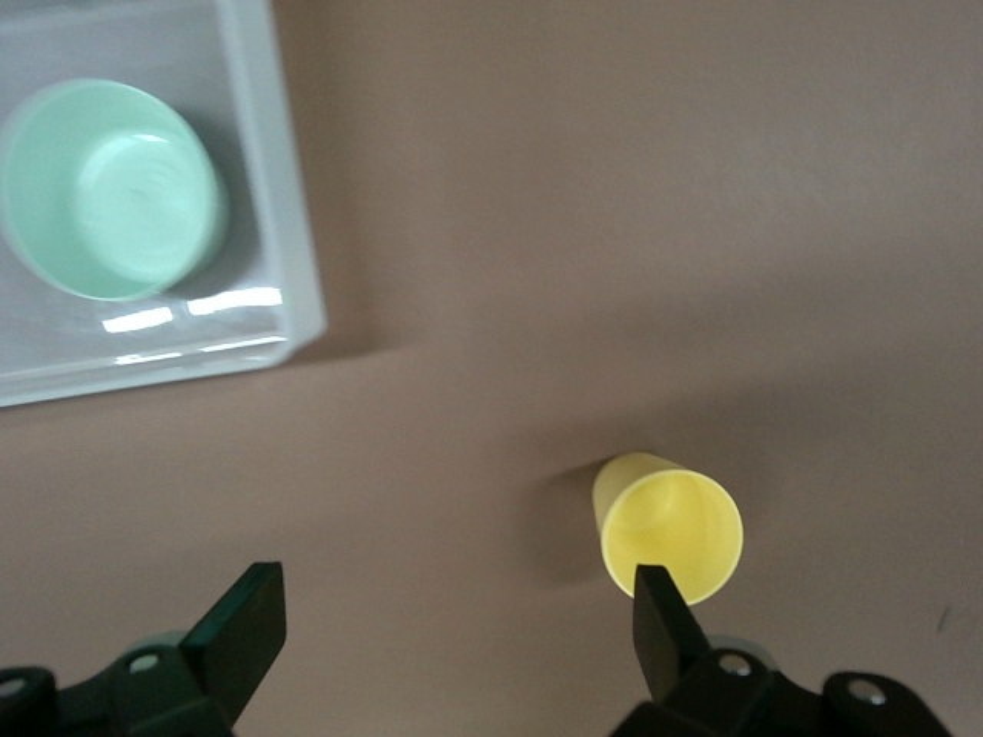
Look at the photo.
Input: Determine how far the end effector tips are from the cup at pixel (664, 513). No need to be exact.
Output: about 0.26 metres
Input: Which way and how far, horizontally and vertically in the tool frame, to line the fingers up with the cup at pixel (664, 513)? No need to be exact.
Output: right 0.12 metres, down 0.05 metres
